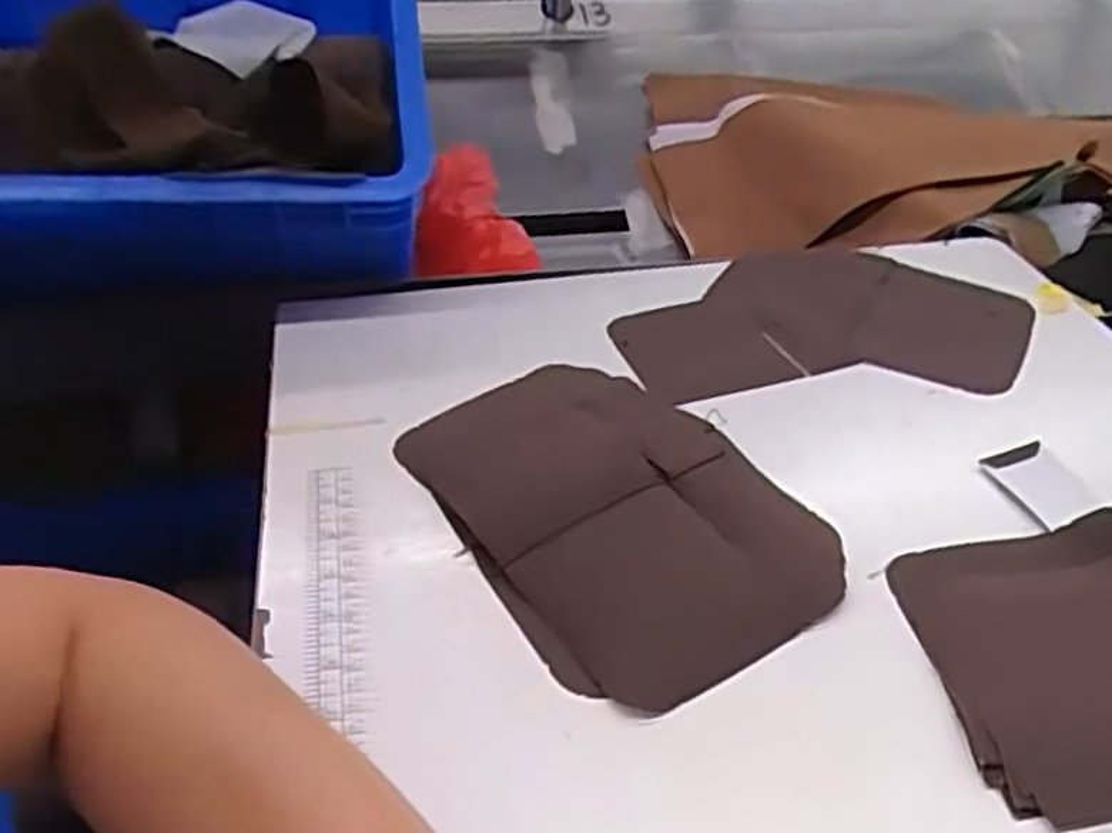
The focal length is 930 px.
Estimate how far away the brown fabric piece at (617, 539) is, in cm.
45.5
